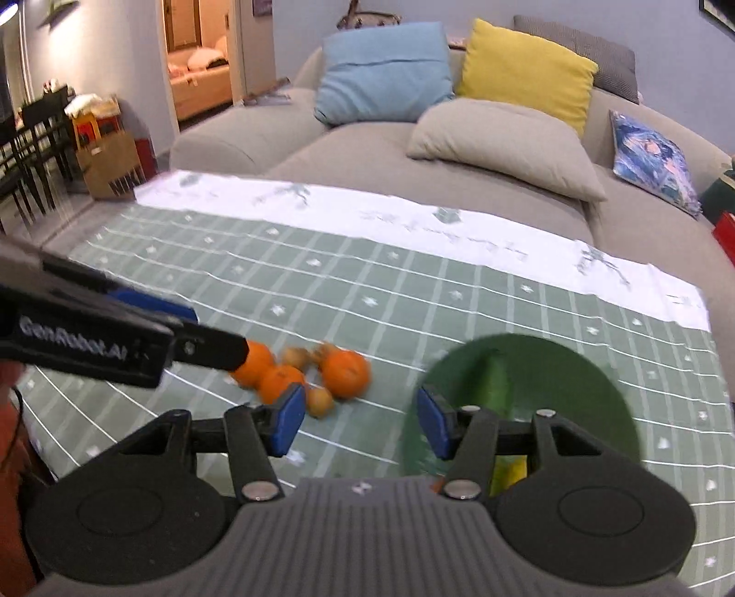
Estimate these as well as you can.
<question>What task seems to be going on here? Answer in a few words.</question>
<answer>Sorting fruit and vegetables</answer>
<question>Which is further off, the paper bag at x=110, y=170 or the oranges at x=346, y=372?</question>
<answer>The paper bag.</answer>
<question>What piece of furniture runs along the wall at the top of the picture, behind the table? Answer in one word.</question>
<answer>Sofa</answer>
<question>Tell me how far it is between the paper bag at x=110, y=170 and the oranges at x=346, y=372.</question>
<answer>Approx. 1953 millimetres.</answer>
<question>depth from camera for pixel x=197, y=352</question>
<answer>Approx. 132 millimetres.</answer>
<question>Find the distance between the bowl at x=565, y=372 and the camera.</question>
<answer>Approx. 255 millimetres.</answer>
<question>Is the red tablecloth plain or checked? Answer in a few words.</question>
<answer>It's green and white, and checked.</answer>
